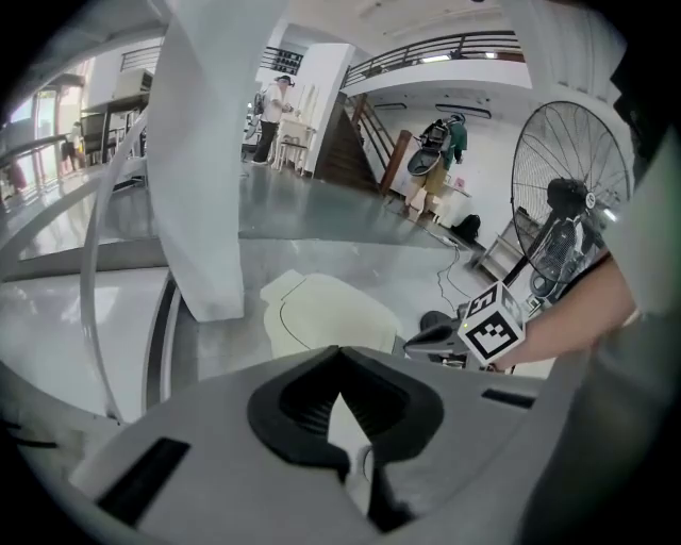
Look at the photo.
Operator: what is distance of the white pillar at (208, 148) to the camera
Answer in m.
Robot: 0.241
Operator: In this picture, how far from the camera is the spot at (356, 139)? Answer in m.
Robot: 3.243
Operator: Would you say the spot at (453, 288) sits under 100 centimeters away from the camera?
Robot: no
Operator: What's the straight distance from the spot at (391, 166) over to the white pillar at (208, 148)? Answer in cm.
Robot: 321.2
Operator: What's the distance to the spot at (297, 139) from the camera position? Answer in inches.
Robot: 81.4
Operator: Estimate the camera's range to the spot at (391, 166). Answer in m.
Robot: 2.656
